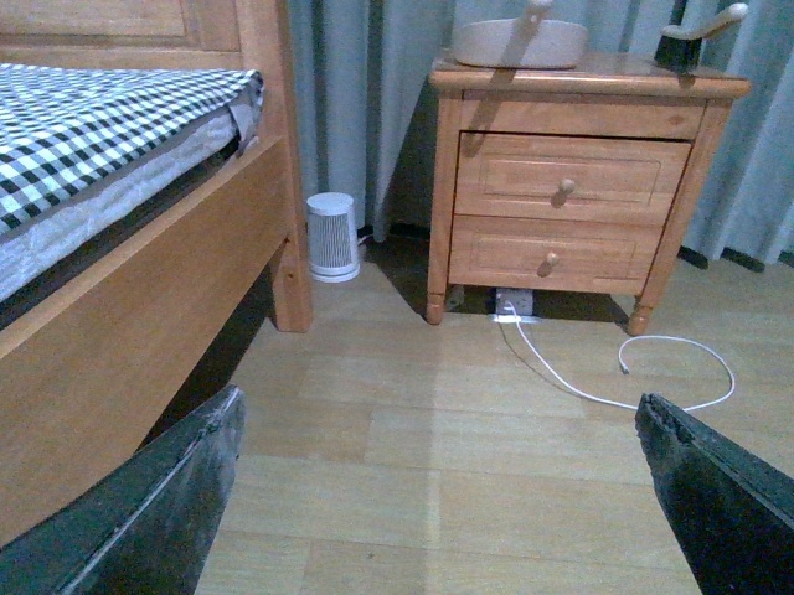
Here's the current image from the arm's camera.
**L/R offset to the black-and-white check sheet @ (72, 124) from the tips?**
left 270mm

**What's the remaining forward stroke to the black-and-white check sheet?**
338mm

